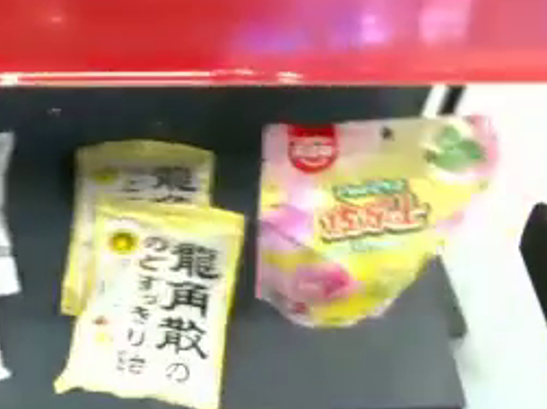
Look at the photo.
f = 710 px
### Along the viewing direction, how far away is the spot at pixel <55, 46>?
About 8.8 inches

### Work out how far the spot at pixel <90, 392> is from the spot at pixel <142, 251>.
About 5.1 inches

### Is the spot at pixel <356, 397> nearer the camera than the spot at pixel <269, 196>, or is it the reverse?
The spot at pixel <269, 196>

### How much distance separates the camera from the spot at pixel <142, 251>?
About 24.4 inches

